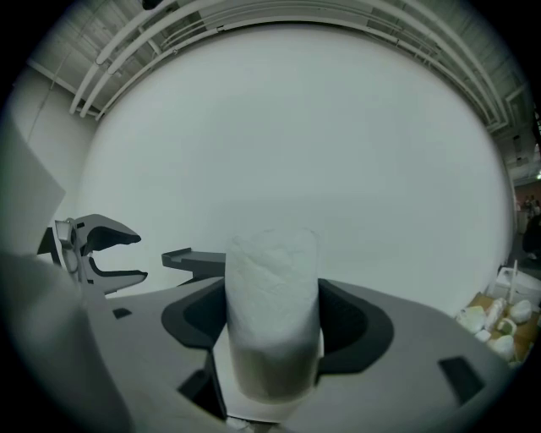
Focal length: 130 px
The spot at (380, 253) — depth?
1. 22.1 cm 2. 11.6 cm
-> 1. 22.1 cm
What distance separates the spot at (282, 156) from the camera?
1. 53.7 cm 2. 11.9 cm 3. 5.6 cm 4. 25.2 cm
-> 4. 25.2 cm
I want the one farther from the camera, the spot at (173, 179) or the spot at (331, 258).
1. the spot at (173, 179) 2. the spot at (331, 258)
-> 1. the spot at (173, 179)
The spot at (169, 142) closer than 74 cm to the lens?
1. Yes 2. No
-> 1. Yes
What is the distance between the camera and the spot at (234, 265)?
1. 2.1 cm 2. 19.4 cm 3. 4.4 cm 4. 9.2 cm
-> 4. 9.2 cm
